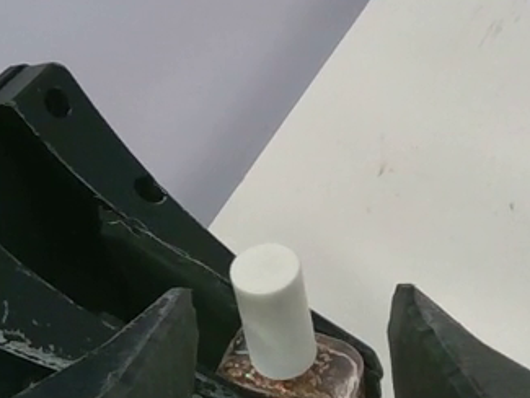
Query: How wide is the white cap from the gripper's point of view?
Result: 1.4cm
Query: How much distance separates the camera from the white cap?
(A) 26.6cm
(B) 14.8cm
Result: B
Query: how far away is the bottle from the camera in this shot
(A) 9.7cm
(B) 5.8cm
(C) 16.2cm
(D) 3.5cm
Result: C
